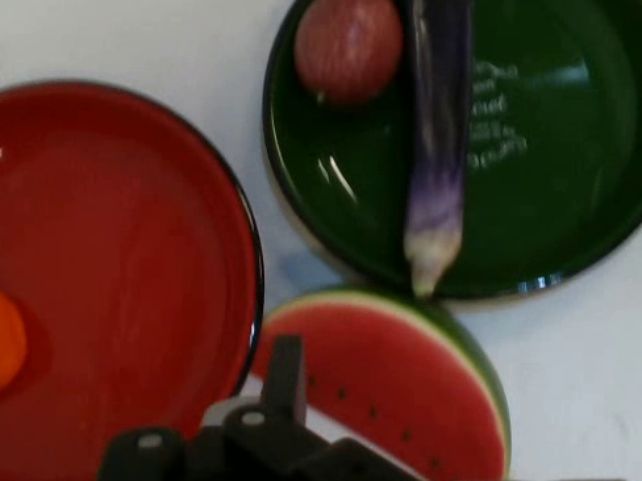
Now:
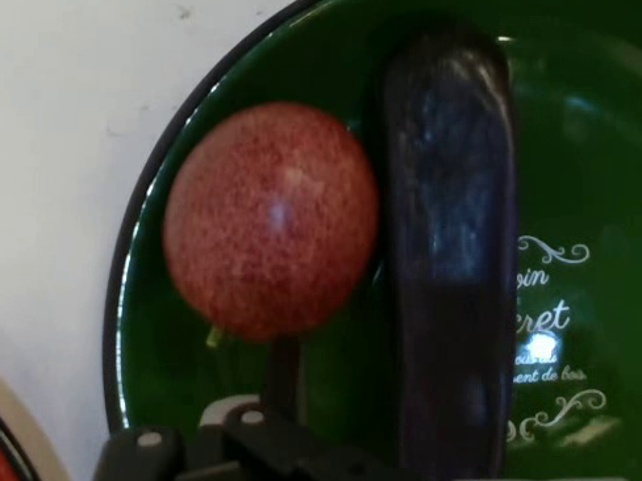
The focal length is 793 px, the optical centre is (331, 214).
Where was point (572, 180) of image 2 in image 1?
[508, 34]
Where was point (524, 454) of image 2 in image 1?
[482, 170]
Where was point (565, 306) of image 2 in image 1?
[503, 97]
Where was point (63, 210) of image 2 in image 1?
[231, 59]
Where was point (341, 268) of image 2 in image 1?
[384, 53]
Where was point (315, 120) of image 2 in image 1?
out of view
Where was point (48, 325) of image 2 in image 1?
[224, 117]
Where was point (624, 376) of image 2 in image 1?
[535, 130]
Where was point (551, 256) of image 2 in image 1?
[497, 72]
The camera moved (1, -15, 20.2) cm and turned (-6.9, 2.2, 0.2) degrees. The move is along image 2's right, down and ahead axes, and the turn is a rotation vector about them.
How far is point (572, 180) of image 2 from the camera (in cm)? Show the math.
Match in image 1: (508, 34)
Lens distortion: small
With the camera's turn undone = (508, 34) rotated by (6.9, -2.2, -0.2) degrees = (481, -68)
Disparity in y = -68 − 180 = -248 px
Pixels from centre = -68 − 214 = -282 px
Depth = (focal length × move down − pixels from centre × move ahead) / disparity = (793 × (-15) − (-282) × 20.2) / (-248) = (-11895 − (-5696.4)) / (-248) = -6198.6 / (-248) = 25.0 cm
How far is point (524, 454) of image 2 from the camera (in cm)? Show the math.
Match in image 1: (482, 170)
Lens distortion: small
With the camera's turn undone = (482, 170) rotated by (6.9, -2.2, -0.2) degrees = (452, 73)
Disparity in y = 73 − 454 = -381 px
Pixels from centre = 73 − 214 = -141 px
Depth = (focal length × move down − pixels from centre × move ahead) / disparity = (793 × (-15) − (-141) × 20.2) / (-381) = (-11895 − (-2848.2)) / (-381) = -9046.8 / (-381) = 23.7 cm
